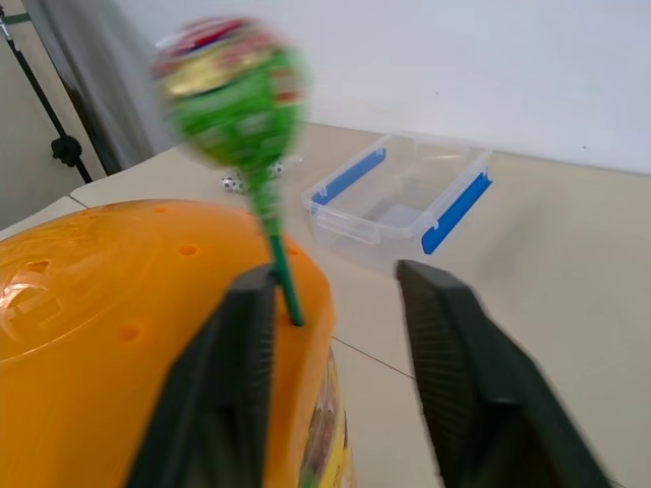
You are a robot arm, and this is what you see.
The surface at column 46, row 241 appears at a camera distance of 5 inches.
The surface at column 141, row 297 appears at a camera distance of 4 inches.
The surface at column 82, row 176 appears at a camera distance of 41 inches.
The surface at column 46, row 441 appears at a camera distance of 3 inches.
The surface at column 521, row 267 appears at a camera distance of 14 inches.
